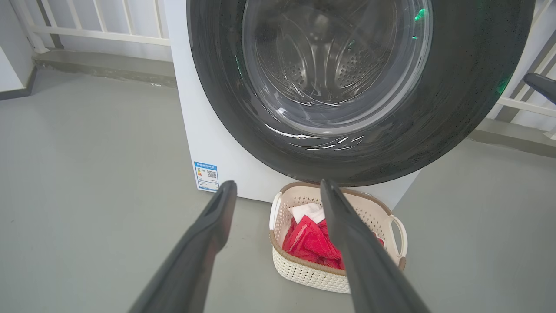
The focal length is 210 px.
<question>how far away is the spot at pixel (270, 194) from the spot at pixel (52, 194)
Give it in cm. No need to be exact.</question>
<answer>59cm.</answer>
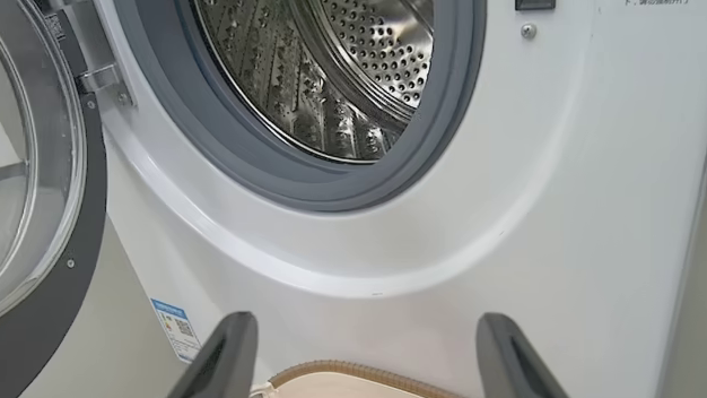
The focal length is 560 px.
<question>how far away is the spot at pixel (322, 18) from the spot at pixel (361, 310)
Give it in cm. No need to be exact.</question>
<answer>49cm.</answer>
